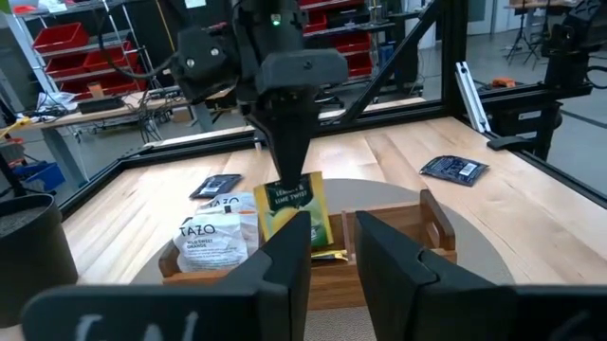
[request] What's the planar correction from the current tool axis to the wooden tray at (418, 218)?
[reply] 0.098m right, 0.087m down
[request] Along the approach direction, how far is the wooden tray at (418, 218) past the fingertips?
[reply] about 0.167m
